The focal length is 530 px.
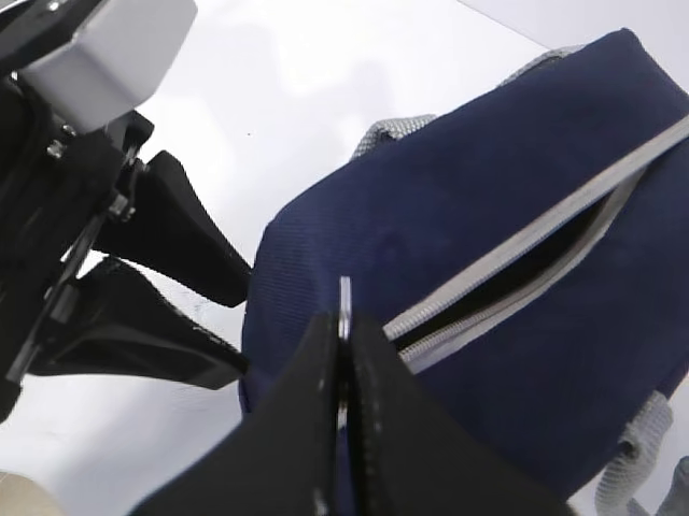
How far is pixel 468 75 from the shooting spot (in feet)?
1.736

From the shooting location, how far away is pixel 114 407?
369 mm

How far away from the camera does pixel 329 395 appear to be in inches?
3.41

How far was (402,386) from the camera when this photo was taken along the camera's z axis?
0.086 metres

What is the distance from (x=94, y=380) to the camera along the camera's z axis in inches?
14.89

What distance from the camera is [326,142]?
483 mm

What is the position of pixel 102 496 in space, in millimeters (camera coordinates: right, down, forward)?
(-157, 166, 342)

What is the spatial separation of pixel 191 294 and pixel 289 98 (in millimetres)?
215

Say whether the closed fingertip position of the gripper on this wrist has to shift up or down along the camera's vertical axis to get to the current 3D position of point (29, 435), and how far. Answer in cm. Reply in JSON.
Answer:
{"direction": "down", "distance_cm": 10.9}

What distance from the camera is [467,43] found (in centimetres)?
55.2

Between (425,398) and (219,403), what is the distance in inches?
12.41

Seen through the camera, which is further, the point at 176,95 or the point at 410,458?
the point at 176,95

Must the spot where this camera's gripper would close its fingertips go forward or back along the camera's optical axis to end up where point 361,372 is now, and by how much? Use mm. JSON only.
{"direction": "back", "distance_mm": 30}

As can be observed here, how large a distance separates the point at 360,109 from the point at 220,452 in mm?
463

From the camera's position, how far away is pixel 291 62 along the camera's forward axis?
533mm

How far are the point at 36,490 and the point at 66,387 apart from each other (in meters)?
0.067

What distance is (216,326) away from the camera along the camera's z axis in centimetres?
39.4

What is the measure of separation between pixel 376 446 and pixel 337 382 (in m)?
0.031

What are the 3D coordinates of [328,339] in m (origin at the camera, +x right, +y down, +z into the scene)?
(-0.004, 0.020, 0.102)

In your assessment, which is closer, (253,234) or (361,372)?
(361,372)

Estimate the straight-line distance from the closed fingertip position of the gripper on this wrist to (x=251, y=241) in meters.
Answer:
0.318

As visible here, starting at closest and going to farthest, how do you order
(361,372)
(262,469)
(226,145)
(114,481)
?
1. (262,469)
2. (361,372)
3. (114,481)
4. (226,145)

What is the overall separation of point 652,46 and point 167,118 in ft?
1.497

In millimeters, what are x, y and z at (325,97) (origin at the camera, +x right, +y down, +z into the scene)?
(-21, -137, 511)

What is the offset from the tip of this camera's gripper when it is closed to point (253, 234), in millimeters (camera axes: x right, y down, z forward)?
(-75, -28, 311)

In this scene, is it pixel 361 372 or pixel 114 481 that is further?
pixel 114 481

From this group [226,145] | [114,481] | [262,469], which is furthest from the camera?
[226,145]
